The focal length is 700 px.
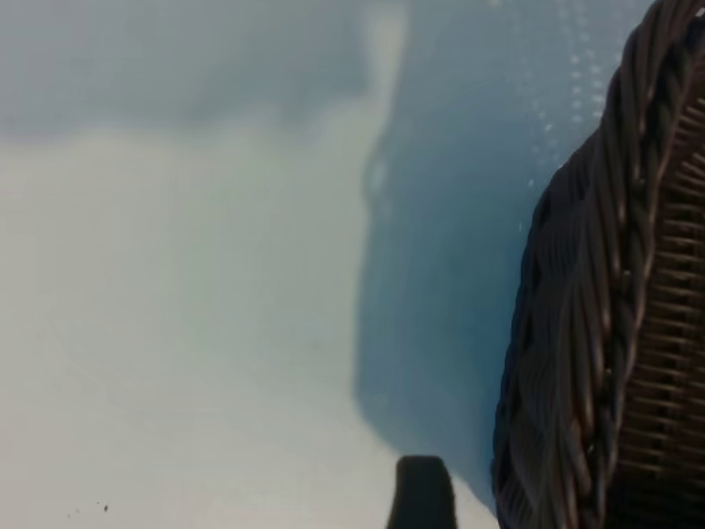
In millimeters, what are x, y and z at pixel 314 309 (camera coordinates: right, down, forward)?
(-15, 17, 268)

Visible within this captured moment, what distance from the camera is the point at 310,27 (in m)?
0.269

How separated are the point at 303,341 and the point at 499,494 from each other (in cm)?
9.5

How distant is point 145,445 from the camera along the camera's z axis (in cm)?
25.1

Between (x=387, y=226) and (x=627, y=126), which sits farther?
(x=387, y=226)

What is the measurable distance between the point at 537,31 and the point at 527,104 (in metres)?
0.031

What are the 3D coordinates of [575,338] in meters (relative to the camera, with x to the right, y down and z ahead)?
(0.060, 0.020, 0.189)

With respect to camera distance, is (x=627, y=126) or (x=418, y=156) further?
(x=418, y=156)

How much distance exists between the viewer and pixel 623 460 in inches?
11.62

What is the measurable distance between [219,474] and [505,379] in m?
0.117

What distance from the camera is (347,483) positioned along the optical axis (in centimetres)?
27.0

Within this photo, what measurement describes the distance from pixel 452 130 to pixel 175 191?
112 mm

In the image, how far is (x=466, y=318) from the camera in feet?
0.933

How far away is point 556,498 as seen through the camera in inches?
7.22

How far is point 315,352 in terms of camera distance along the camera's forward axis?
0.268 m

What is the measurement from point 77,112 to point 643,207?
18.8 cm

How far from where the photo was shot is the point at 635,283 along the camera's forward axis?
0.611ft

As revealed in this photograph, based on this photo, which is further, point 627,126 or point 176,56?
point 176,56

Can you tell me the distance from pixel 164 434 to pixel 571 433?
0.144 m

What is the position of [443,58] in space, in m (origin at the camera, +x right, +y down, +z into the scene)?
(0.036, -0.083, 0.283)

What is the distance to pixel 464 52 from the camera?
11.21 inches
